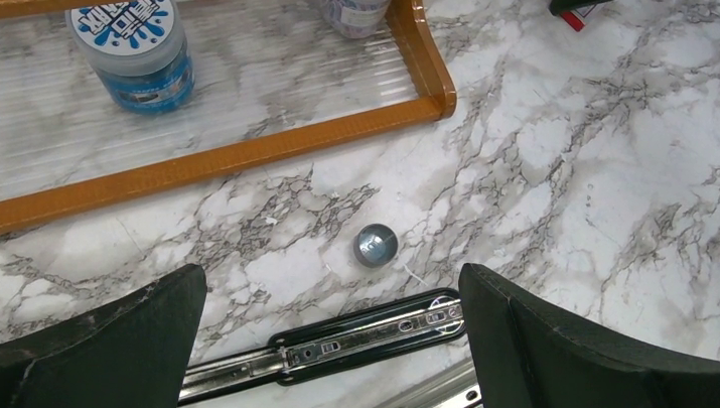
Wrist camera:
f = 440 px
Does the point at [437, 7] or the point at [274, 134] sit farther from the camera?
The point at [437, 7]

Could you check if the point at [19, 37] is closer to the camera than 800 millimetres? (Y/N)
Y

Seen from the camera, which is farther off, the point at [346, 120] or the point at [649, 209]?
The point at [649, 209]

